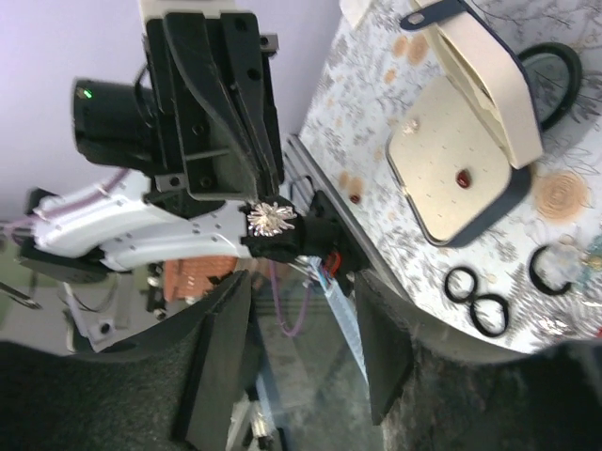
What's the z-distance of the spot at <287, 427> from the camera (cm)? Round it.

about 69 centimetres

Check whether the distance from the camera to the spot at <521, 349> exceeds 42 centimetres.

nope

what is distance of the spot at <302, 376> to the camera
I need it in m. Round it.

about 0.65 metres

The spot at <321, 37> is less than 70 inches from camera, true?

yep

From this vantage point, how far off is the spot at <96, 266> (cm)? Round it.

about 50 centimetres

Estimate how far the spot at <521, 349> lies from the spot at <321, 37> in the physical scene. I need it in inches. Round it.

about 24 inches

